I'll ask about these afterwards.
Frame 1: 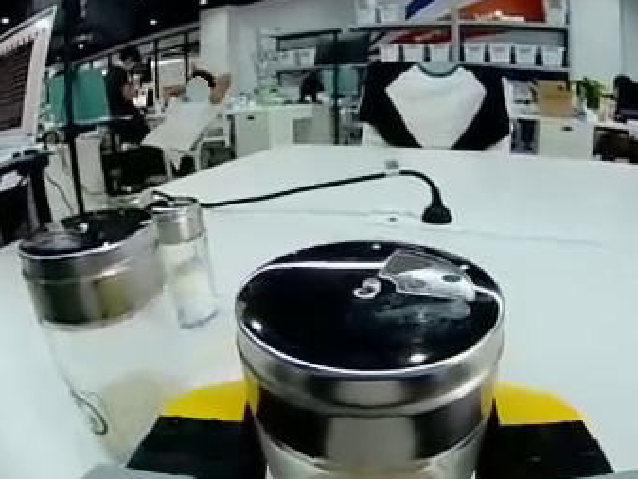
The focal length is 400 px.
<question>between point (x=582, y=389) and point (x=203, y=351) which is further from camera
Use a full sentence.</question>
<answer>Between point (x=582, y=389) and point (x=203, y=351), the one lying at greater depth is point (x=203, y=351).</answer>
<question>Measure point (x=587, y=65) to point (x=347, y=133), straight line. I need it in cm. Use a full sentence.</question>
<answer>The 3D distance between point (x=587, y=65) and point (x=347, y=133) comes to 302.5 centimetres.</answer>
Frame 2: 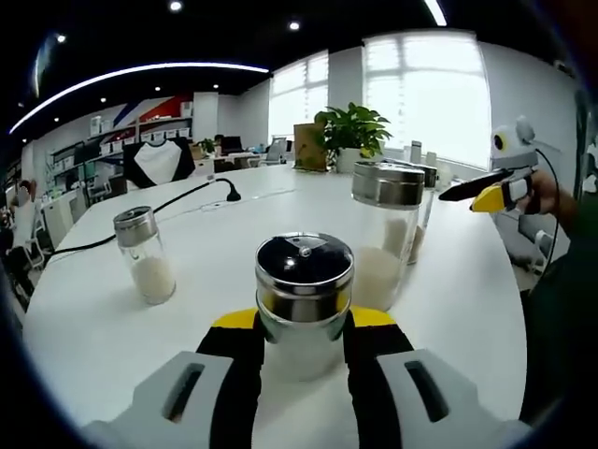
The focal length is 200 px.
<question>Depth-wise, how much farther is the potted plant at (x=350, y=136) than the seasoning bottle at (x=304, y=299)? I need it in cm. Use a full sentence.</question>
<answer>The front-to-back separation from the seasoning bottle at (x=304, y=299) back to the potted plant at (x=350, y=136) is 76.8 centimetres.</answer>
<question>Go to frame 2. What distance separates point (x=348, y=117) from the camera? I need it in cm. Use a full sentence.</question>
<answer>The depth at point (x=348, y=117) is 83.7 centimetres.</answer>
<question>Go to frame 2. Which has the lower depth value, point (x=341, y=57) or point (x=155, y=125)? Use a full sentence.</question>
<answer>In the comparison between point (x=341, y=57) and point (x=155, y=125), the closer to the camera is point (x=341, y=57).</answer>
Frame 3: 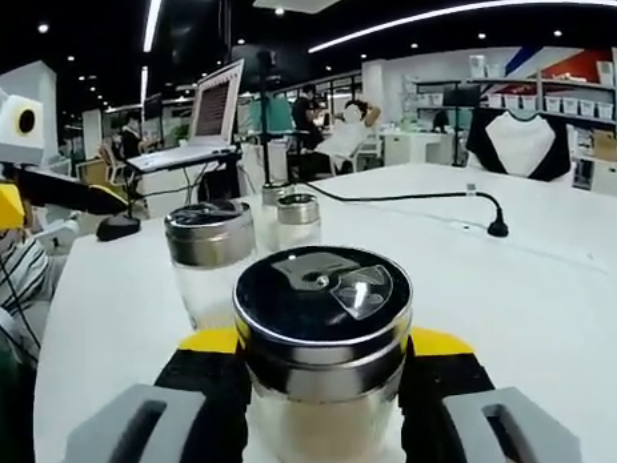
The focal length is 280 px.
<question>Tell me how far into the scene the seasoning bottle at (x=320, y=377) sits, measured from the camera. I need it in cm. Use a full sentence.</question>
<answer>The camera is separated from the seasoning bottle at (x=320, y=377) by 6.6 centimetres.</answer>
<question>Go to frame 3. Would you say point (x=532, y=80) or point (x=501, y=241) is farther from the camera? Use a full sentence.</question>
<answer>When point (x=532, y=80) and point (x=501, y=241) are compared by camera distance, the farther is point (x=532, y=80).</answer>
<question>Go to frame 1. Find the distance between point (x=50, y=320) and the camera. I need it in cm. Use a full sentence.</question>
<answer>By my estimate, point (x=50, y=320) is 10.5 centimetres from the camera.</answer>
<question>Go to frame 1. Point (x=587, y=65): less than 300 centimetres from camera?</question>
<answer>no</answer>
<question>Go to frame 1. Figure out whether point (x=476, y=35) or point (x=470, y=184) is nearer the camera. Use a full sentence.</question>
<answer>Comparing point (x=470, y=184) with point (x=476, y=35), the nearer to the camera is point (x=470, y=184).</answer>
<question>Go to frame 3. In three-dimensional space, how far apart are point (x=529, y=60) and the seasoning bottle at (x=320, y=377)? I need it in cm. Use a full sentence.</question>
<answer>Measured point to point, point (x=529, y=60) and the seasoning bottle at (x=320, y=377) are 560.9 centimetres apart.</answer>
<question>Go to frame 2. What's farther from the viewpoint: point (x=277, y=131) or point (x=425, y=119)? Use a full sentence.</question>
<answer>Of point (x=277, y=131) and point (x=425, y=119), the more remote from the camera is point (x=277, y=131).</answer>
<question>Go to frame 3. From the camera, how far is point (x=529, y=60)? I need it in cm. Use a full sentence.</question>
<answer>The distance between the lens and point (x=529, y=60) is 300.6 centimetres.</answer>
